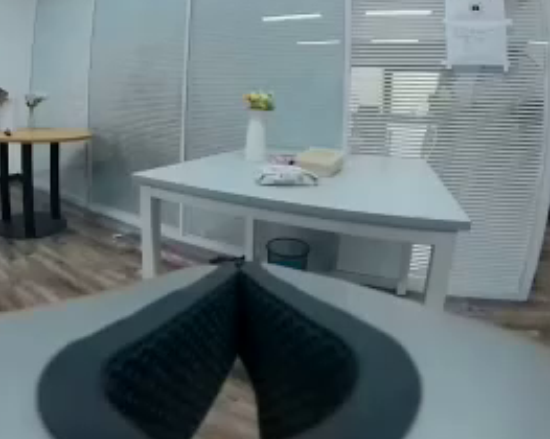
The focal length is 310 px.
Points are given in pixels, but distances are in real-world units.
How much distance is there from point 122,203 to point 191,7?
66.87 inches

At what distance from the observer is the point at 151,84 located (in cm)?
209.0

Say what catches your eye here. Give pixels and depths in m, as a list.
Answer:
- pale pack (287, 176): 1.000 m

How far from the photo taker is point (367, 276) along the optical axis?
1.941 meters

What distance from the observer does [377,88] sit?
62.56 inches

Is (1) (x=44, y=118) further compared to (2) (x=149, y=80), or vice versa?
(1) (x=44, y=118)

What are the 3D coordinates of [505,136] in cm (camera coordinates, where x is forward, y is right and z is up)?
(145.8, 121.8, 34.9)

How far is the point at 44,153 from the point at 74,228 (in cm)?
112.0

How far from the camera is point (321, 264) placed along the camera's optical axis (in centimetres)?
201.8

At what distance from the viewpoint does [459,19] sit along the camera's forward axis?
52.21 inches

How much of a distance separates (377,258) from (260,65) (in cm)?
135.3

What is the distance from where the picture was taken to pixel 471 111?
58.02 inches

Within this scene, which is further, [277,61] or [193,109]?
[193,109]

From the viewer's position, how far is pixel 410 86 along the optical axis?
1.529 metres

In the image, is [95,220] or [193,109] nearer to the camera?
[193,109]

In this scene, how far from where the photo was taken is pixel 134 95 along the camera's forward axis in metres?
2.172

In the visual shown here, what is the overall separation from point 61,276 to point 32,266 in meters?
0.244

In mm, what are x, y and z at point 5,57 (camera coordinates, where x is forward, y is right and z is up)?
(2386, -2954, 1541)
